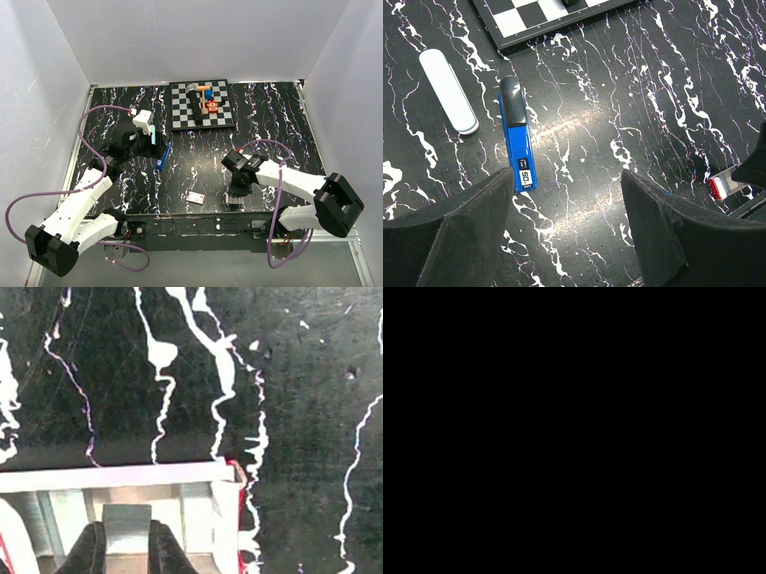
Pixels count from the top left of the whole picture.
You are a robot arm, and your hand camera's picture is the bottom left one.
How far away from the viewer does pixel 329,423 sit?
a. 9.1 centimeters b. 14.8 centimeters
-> b
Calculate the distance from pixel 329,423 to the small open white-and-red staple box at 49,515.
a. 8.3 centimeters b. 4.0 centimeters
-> a
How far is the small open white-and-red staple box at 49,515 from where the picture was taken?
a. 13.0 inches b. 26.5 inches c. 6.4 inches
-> c
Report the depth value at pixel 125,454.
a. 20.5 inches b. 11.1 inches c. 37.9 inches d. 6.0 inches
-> d
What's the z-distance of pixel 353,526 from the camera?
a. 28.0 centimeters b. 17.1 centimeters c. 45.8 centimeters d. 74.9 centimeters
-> b
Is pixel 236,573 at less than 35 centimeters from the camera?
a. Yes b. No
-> a
